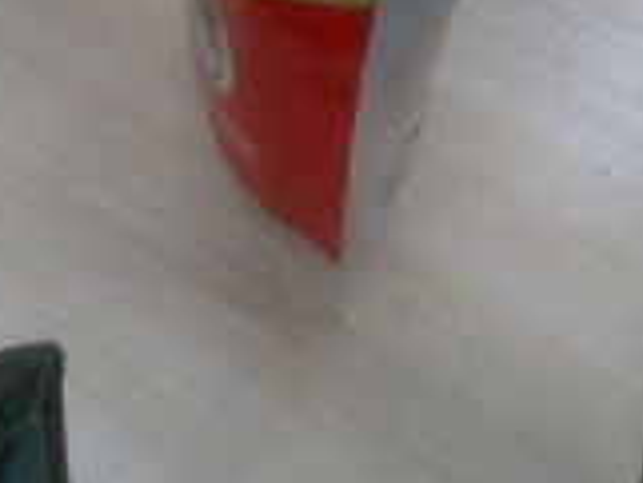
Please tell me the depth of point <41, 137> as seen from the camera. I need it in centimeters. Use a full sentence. Point <41, 137> appears at a camera distance of 19.7 cm.
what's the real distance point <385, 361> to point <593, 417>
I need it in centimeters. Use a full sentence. The straight-line distance between point <385, 361> and point <593, 417> is 3.9 cm.
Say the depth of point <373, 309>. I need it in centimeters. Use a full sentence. Point <373, 309> appears at a camera distance of 17.2 cm.
